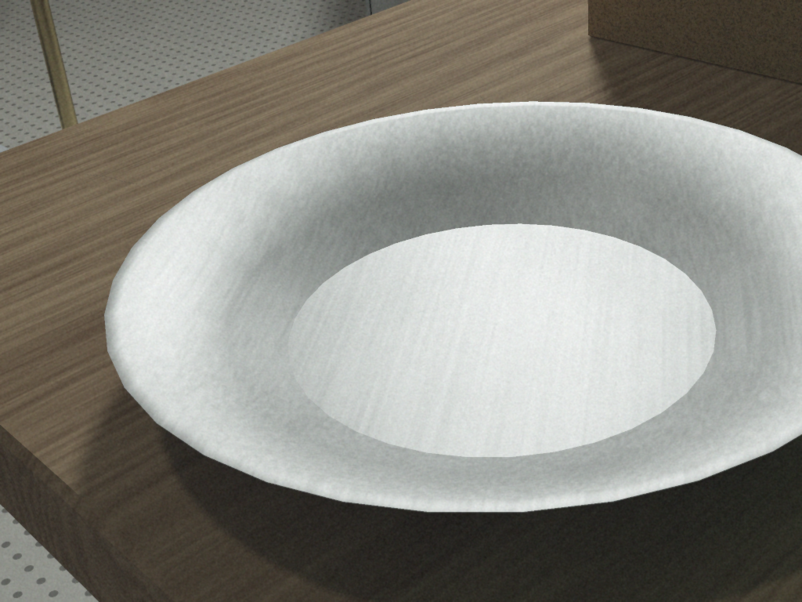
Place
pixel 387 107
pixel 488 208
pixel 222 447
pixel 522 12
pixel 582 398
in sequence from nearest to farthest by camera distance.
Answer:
pixel 222 447
pixel 582 398
pixel 488 208
pixel 387 107
pixel 522 12

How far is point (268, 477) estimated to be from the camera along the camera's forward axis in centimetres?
20.8

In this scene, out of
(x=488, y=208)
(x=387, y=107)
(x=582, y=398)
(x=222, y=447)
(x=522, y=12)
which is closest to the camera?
(x=222, y=447)

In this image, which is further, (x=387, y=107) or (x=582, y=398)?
(x=387, y=107)

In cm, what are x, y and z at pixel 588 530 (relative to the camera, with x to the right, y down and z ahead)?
(3.4, 4.1, 22.3)

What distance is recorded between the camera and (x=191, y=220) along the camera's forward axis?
297mm

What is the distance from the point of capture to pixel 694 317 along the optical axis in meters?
0.272

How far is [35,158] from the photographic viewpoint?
1.276 feet

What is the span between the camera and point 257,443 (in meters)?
0.225

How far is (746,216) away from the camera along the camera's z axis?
29.0cm

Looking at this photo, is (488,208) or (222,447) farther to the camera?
(488,208)

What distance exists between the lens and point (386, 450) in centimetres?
23.8

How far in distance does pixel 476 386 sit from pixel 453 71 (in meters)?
0.191

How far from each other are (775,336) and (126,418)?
0.137 meters

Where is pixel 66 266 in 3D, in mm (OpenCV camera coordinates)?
(-88, -9, 326)

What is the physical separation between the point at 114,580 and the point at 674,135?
0.574 feet

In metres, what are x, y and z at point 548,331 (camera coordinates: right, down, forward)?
(0.032, 0.007, 0.272)

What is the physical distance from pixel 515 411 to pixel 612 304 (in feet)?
0.147

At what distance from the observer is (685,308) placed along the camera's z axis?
10.83 inches

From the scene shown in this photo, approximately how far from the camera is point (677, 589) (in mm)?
209

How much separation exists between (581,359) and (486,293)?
3.5 centimetres

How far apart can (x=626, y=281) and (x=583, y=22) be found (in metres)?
0.192
